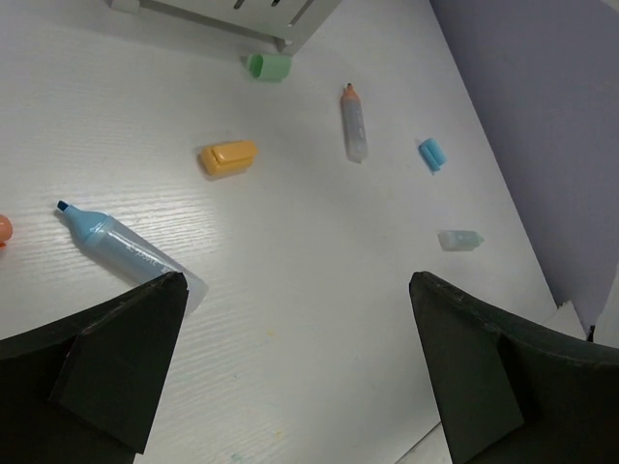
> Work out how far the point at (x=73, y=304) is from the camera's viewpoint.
0.214 m
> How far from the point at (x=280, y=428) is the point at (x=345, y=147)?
0.288 m
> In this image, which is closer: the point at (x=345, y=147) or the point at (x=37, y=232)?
The point at (x=37, y=232)
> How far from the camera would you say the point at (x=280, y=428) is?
0.268 m
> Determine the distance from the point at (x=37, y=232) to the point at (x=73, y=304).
0.046 m
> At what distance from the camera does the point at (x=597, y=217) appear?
0.651 m
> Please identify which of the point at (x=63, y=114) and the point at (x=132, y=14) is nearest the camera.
The point at (x=63, y=114)
